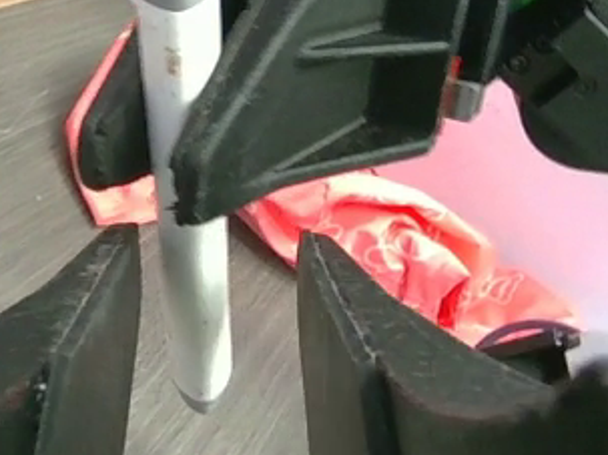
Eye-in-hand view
**Is the separation between pixel <201, 385> and the camera under 10 cm? Reply YES or NO.**
NO

**distance from pixel <89, 65> to pixel <165, 41>? Tell me briefly.**
Just about 49.3 cm.

**What's the depth to pixel <23, 439>? Tell me briefly.**
About 6.1 cm.

**So which is further, pixel <75, 201> or pixel <414, 225>? Tell me briefly.**
Pixel <414, 225> is the more distant one.

**What's the depth of pixel <484, 137> in this frame? Tell me briefly.**
66.9 cm from the camera.

**does pixel <165, 41> exceed 8 cm in distance from the camera
Reply YES or NO.**
YES

